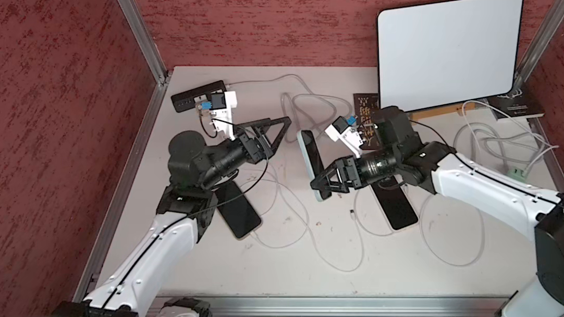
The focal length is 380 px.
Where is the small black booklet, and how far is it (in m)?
(520, 103), 1.151 m
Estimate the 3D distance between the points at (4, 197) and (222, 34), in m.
0.676
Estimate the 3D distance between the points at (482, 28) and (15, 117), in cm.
108.4
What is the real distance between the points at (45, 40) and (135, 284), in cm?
56.6
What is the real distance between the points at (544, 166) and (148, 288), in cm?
99.1
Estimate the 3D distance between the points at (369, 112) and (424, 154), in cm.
48.0
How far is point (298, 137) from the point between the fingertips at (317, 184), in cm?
10.5
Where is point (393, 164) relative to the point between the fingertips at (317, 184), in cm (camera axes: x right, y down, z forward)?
14.4, -5.1, -6.9
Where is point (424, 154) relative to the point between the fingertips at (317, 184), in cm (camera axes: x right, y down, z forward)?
18.4, -7.8, -12.9
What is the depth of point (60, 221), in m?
0.804
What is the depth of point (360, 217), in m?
0.927
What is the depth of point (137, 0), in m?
1.062
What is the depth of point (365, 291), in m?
0.819
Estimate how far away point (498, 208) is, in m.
0.530
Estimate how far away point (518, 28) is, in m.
1.046
